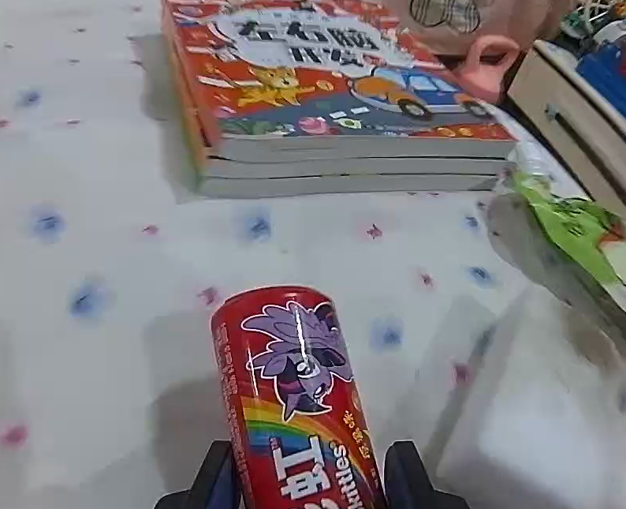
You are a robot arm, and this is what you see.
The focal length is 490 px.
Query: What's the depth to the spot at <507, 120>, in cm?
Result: 32.1 centimetres
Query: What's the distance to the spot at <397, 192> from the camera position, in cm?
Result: 22.2 centimetres
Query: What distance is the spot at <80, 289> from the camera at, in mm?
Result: 153 millimetres
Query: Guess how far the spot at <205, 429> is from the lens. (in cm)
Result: 13.3 centimetres
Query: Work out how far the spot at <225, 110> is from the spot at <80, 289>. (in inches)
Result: 3.5 inches
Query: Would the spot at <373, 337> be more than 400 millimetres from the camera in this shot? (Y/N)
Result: N
